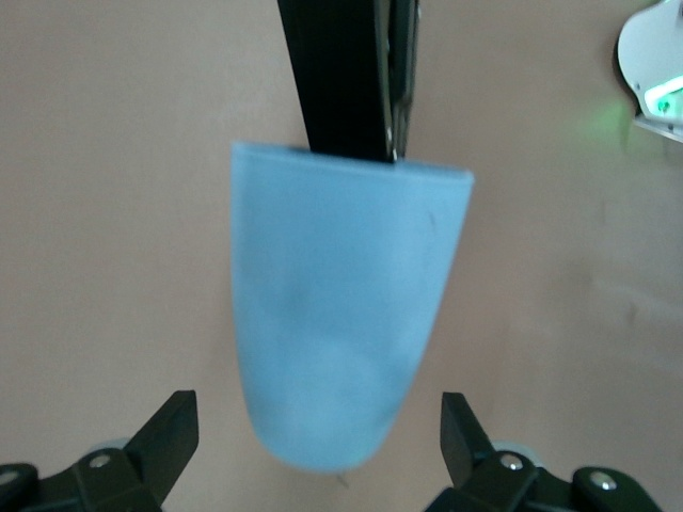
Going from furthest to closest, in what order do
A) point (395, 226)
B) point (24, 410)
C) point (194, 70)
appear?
point (194, 70) > point (24, 410) > point (395, 226)

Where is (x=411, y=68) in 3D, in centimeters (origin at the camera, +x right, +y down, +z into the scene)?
(2.4, -6.9, 14.9)

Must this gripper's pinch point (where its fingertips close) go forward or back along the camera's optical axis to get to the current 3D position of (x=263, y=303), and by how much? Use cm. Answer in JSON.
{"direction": "back", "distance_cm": 2.2}

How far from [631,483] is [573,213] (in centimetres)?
54.9

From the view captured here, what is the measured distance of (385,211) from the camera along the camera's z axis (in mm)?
120

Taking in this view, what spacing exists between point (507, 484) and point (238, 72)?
0.510 metres

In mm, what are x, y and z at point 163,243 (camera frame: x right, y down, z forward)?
(-202, -19, 460)

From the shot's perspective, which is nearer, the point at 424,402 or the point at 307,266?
the point at 307,266

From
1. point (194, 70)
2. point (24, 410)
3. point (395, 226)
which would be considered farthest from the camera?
point (194, 70)

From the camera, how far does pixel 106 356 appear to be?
44.0 cm

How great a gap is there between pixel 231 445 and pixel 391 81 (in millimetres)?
440

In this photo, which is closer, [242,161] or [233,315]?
[242,161]

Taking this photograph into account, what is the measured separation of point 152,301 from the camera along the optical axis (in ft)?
1.486

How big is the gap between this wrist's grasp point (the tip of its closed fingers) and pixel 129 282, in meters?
0.366

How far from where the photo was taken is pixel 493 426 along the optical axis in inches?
20.56

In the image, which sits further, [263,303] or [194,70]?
[194,70]

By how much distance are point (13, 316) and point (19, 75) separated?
0.848 feet

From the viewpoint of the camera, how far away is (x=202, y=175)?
47.4 centimetres

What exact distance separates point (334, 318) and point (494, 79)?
54.2 cm

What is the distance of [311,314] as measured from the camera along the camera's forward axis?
0.137 meters

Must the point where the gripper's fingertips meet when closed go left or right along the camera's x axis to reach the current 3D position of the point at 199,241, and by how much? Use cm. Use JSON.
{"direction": "left", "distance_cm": 15.5}

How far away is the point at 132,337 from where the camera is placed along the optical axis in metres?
0.447

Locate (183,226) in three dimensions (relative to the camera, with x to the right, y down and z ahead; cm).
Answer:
(-18.3, -3.8, 46.6)

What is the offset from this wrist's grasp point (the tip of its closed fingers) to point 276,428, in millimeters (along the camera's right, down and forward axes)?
(-17, 6, 4)

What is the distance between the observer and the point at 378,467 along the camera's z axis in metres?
0.489

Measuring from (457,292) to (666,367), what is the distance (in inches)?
13.34

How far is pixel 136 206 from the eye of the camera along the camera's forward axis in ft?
1.500
